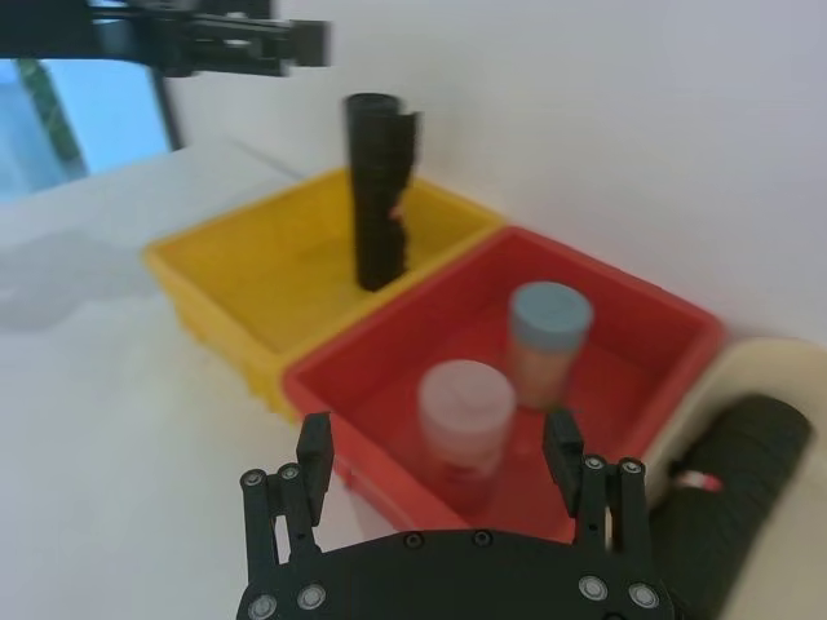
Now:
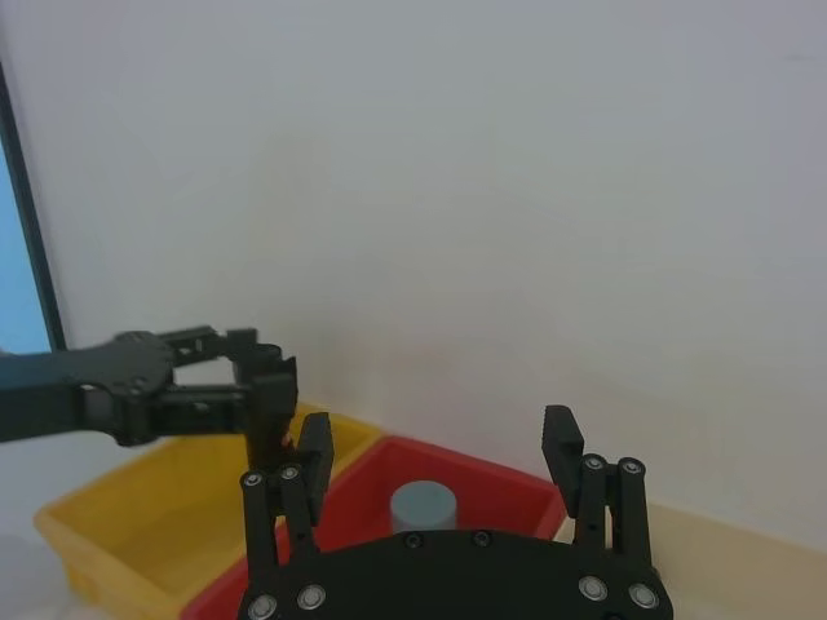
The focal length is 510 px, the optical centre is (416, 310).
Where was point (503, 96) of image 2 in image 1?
out of view
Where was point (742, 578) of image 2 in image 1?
out of view
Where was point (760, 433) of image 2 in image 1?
out of view
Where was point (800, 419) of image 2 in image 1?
out of view
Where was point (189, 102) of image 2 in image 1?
out of view
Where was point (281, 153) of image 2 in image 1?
out of view
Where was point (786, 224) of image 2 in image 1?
out of view
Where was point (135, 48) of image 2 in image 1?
out of view
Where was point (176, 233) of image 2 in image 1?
out of view
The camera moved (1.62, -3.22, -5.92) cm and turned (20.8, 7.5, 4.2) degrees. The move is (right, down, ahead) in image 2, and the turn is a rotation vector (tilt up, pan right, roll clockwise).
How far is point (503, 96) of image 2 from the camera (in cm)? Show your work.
Match in image 1: out of view, so can't triangulate
Depth by eye ≈ 36.5 cm
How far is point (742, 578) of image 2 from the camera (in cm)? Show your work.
Match in image 1: out of view, so can't triangulate
Depth by eye ≈ 35.4 cm
